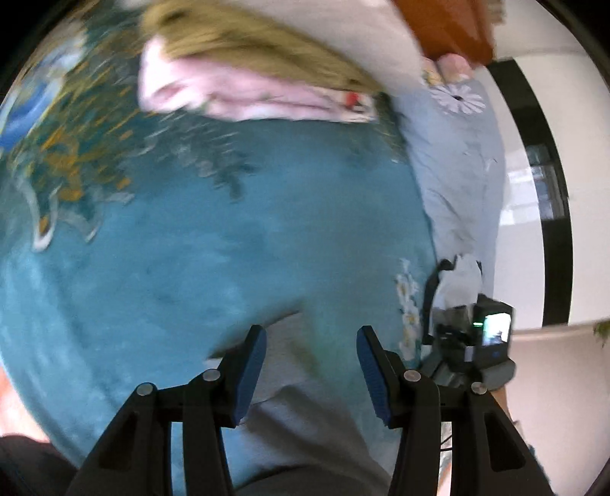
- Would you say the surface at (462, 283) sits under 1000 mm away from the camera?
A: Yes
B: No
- A
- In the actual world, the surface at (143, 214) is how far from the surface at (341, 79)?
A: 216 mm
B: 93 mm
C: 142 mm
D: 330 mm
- A
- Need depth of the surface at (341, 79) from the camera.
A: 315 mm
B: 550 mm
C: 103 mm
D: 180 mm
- D
